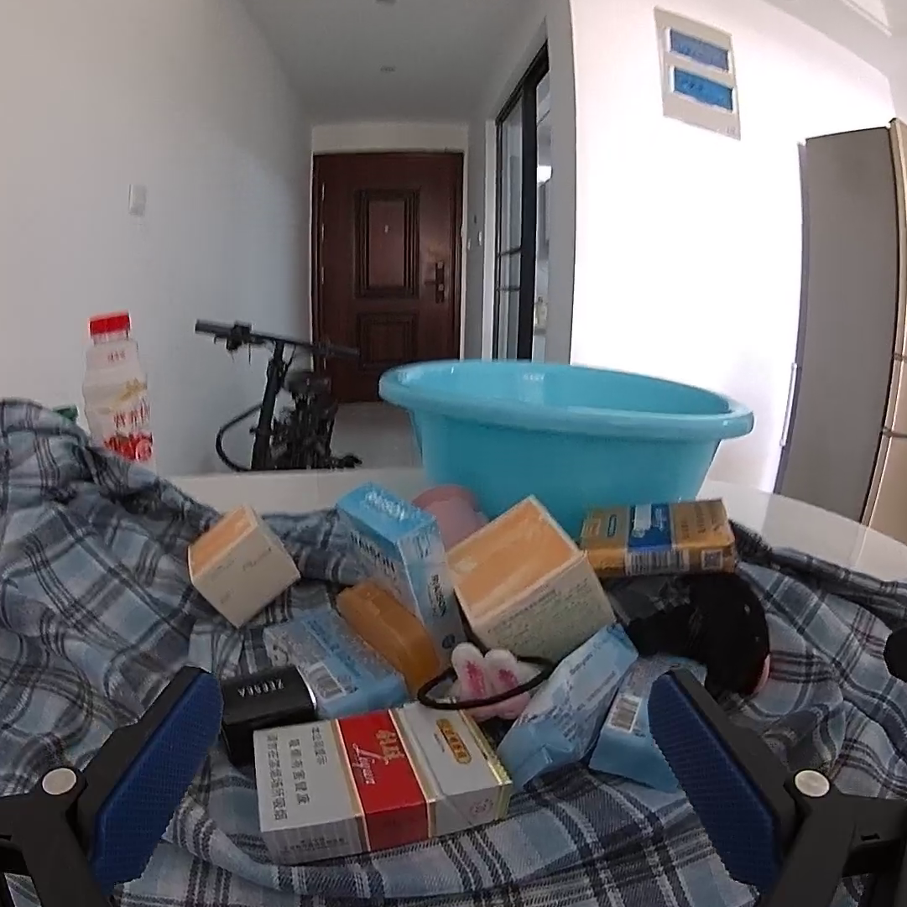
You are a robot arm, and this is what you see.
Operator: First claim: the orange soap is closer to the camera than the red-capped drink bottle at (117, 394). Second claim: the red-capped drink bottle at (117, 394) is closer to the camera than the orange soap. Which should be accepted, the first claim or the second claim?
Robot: The first claim
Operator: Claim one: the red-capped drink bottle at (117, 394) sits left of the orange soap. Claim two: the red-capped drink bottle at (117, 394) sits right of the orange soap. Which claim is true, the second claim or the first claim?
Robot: The first claim
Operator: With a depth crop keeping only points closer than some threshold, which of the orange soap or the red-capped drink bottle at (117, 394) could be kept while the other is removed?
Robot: The orange soap
